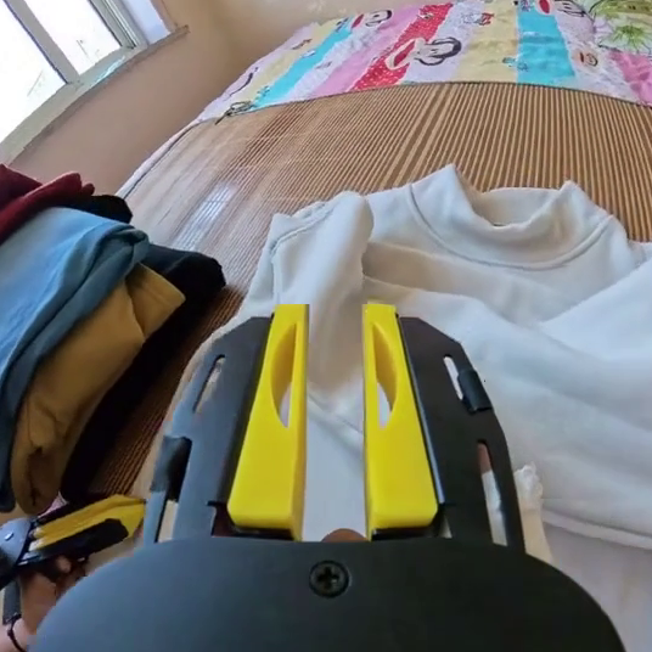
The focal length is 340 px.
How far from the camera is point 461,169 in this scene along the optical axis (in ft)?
1.289

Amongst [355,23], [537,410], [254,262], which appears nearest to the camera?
[537,410]

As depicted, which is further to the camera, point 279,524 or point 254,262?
point 254,262

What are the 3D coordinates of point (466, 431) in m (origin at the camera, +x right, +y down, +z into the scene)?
(0.033, 0.025, 0.074)

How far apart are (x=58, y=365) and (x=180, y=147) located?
819 millimetres

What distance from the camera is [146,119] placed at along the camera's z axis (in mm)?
1331

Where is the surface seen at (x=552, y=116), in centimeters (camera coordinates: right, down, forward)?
(34.5, -31.5, 39.4)

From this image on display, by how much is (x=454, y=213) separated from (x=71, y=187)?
558 mm

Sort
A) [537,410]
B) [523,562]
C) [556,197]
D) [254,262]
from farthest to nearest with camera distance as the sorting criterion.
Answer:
1. [254,262]
2. [556,197]
3. [537,410]
4. [523,562]

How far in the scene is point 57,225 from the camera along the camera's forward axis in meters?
0.355

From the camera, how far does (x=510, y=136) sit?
397mm

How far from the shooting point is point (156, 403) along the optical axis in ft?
1.232

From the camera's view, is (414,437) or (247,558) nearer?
(247,558)

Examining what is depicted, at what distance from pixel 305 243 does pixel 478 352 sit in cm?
18.8

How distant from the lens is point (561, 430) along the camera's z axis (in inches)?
7.63

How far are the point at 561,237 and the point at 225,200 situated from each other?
0.521 m

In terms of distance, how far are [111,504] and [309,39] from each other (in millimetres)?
1562

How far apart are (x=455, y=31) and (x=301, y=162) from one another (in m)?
0.701

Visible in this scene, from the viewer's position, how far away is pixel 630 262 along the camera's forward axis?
9.26 inches

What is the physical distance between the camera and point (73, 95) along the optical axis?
1.077 metres

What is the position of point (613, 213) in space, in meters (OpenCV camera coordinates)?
(0.313, -0.119, 0.283)

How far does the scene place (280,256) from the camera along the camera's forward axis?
333 mm
